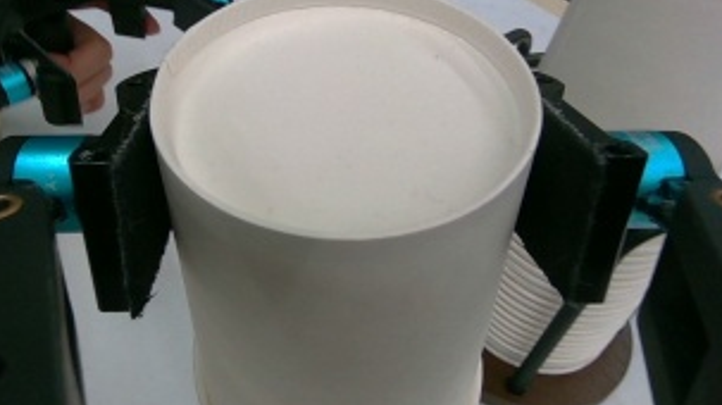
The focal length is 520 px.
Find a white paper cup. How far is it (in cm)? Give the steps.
Pixel: (346, 115)
Opposite edges: (170, 200), (520, 200)
Span in the image = 520 − 170 = 350 px
Actual span ≈ 5.0 cm
Distance from the camera = focal length × actual span ÷ span in the image = 520 × 5.0 ÷ 350 = 7.4 cm
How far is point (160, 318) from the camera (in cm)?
26.9
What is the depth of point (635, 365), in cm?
24.7
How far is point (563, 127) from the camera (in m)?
0.079
